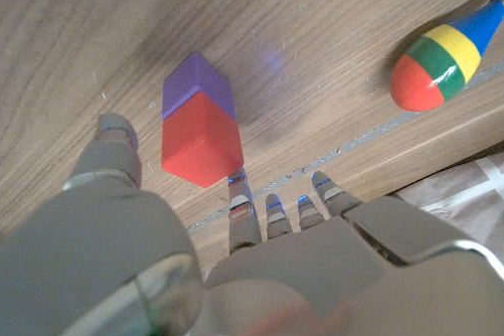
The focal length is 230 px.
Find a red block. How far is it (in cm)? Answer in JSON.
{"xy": [201, 141], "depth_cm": 13.6}
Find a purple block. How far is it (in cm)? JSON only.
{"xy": [197, 90], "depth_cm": 15.4}
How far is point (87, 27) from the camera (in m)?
0.148
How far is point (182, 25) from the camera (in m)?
0.159
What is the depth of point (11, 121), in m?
0.189
